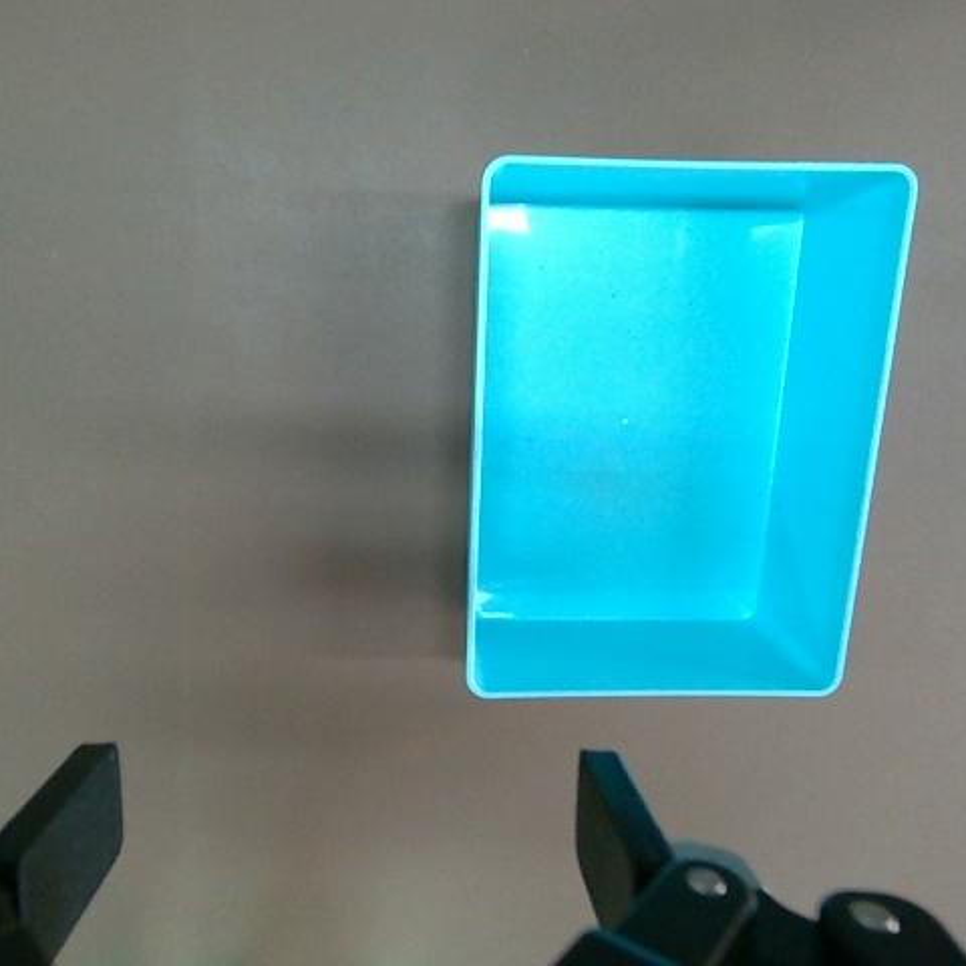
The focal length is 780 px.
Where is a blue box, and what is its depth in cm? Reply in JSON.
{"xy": [687, 316], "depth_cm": 53.4}
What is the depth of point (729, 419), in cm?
55.1
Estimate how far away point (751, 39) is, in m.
0.497
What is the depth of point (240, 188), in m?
0.512
